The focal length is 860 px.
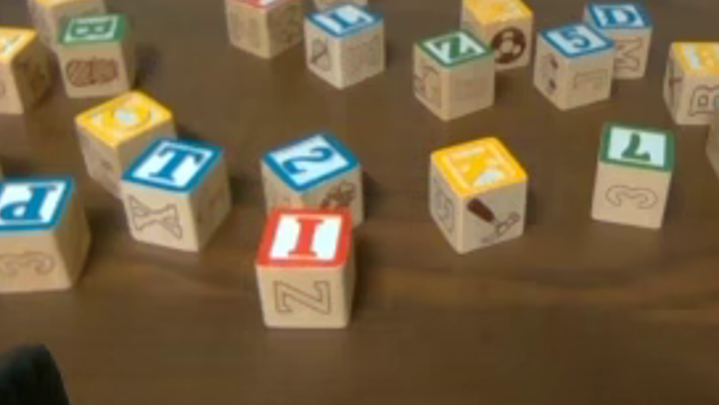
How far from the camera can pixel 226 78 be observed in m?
0.448

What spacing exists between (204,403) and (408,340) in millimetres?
70

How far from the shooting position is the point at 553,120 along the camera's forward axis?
15.97 inches

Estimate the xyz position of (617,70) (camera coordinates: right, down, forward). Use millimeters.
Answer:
(132, -67, 422)

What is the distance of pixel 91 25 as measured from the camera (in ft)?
1.419

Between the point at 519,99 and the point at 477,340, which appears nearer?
the point at 477,340

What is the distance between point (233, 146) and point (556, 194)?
148 millimetres

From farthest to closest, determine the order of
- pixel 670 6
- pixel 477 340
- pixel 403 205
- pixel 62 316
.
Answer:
pixel 670 6, pixel 403 205, pixel 62 316, pixel 477 340

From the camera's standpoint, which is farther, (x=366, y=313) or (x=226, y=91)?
(x=226, y=91)

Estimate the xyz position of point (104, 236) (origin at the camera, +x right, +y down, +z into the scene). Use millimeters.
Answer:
(-99, 12, 360)

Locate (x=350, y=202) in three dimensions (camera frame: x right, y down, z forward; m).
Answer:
(-0.002, 0.000, 0.341)

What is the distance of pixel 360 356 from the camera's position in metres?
0.306

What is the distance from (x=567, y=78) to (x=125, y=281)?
0.214 metres

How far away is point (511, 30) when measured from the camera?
1.394 feet

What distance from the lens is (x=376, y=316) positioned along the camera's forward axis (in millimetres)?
320

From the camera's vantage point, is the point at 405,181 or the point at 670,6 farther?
the point at 670,6

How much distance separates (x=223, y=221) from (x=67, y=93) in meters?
0.132

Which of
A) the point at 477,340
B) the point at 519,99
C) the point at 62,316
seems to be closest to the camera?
the point at 477,340

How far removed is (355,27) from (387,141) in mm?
63

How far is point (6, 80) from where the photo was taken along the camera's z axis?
418 mm

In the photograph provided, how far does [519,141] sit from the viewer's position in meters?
0.396

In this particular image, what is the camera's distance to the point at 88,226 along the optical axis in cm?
34.8

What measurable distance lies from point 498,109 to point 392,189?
78mm
